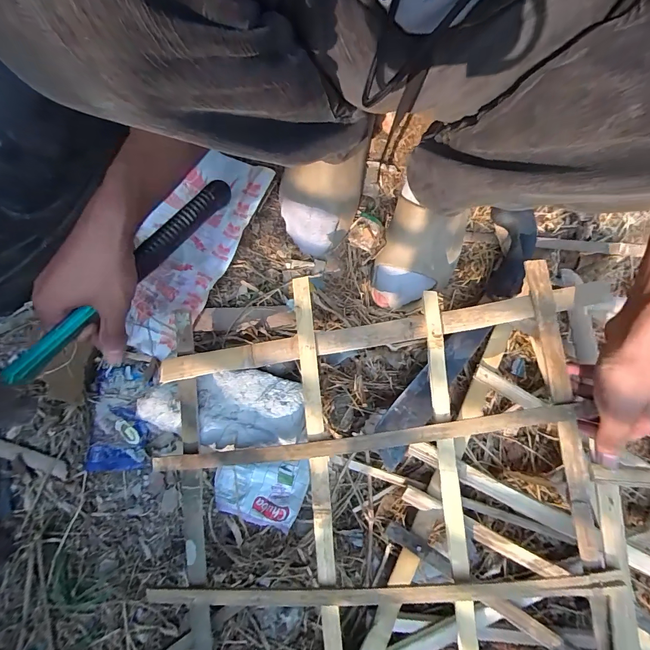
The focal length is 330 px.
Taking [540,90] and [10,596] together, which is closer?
[540,90]

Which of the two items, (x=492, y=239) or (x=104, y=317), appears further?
(x=492, y=239)

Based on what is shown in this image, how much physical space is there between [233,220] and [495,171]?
347mm

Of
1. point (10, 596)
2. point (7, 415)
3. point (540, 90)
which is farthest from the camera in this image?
point (10, 596)

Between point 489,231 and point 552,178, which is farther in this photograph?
point 489,231

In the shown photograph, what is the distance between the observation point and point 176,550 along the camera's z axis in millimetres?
430

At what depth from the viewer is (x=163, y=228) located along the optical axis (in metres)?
0.343

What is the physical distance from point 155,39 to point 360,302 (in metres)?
0.391

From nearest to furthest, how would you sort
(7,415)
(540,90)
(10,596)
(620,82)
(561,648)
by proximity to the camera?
1. (620,82)
2. (540,90)
3. (7,415)
4. (561,648)
5. (10,596)

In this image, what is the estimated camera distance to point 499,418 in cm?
35.1

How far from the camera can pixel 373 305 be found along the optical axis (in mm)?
493

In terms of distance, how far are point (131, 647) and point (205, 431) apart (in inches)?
10.89

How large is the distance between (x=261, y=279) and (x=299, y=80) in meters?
0.293

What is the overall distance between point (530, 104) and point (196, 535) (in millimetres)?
501

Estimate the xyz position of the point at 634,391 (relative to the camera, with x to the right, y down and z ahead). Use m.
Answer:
(0.256, 0.055, 0.274)

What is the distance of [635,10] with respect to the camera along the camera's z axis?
150 millimetres

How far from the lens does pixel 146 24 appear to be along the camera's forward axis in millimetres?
113

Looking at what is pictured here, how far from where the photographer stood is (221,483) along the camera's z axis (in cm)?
43.4

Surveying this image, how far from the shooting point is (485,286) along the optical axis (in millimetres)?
480

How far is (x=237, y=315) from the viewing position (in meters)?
0.470

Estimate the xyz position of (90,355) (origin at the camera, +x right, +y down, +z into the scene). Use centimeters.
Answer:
(-32.7, 4.3, 46.3)

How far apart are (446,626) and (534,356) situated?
348 millimetres

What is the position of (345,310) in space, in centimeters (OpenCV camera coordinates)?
(2.9, -2.1, 47.8)
